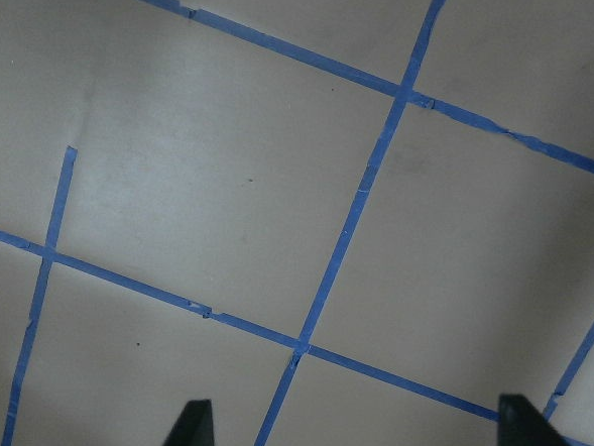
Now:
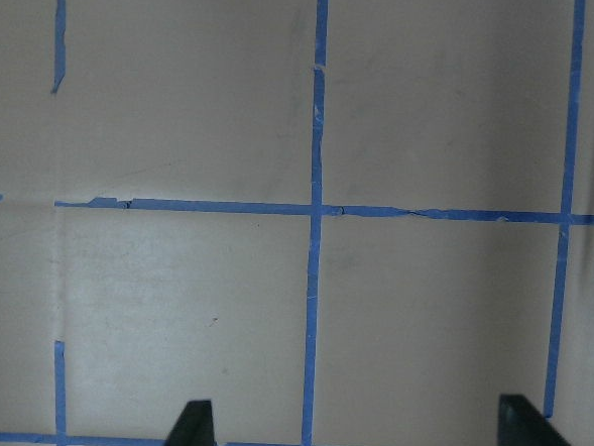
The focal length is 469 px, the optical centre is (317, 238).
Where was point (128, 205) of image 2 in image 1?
[191, 14]
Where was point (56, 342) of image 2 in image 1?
[69, 148]
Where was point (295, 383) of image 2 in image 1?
[313, 276]
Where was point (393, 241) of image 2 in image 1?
[475, 159]
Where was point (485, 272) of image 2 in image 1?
[560, 227]
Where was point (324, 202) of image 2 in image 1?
[415, 87]
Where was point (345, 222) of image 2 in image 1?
[430, 119]
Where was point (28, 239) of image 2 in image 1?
[66, 18]
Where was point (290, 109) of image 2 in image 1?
out of view
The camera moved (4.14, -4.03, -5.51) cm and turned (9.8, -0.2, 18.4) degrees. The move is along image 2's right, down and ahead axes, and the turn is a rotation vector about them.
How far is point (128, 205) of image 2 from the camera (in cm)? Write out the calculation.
Same point in image 1: (191, 14)
Lens distortion: small
Corrected for the turn = (191, 14) rotated by (-9.8, 0.2, -18.4) degrees = (151, 152)
Shift in y = 152 - 205 = -53 px
Pixels from centre = 152 - 238 = -86 px
Depth = (focal length · move down - pixels from centre · move ahead) / shift = (469 · (-4.03) - (-86) · (-5.51)) / (-53) = (-1890.07 - 473.86) / (-53) = -2363.93 / (-53) = 44.6 cm
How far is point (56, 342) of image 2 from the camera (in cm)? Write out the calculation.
Same point in image 1: (69, 148)
Lens distortion: small
Corrected for the turn = (69, 148) rotated by (-9.8, 0.2, -18.4) degrees = (69, 310)
Shift in y = 310 - 342 = -32 px
Pixels from centre = 310 - 238 = 72 px
Depth = (focal length · move down - pixels from centre · move ahead) / shift = (469 · (-4.03) - 72 · (-5.51)) / (-32) = (-1890.07 - (-396.72)) / (-32) = -1493.35 / (-32) = 46.7 cm
